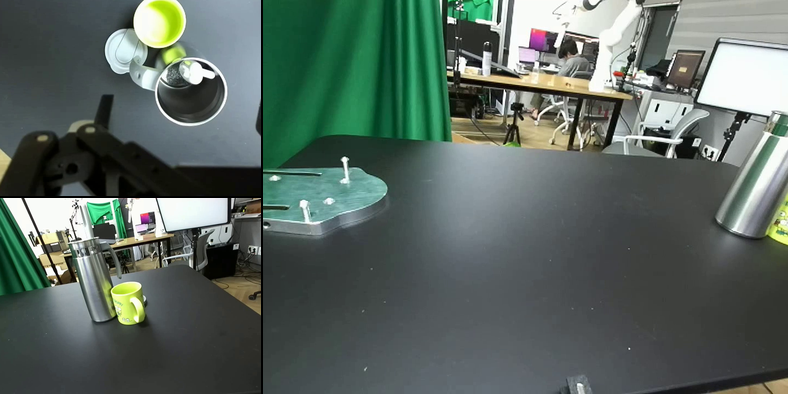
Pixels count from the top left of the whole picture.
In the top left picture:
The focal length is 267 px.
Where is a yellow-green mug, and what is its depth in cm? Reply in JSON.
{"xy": [159, 21], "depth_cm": 51.7}
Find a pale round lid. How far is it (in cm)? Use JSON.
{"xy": [125, 50], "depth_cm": 53.5}
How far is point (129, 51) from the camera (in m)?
0.534
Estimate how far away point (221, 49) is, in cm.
52.8
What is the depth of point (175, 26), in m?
0.493
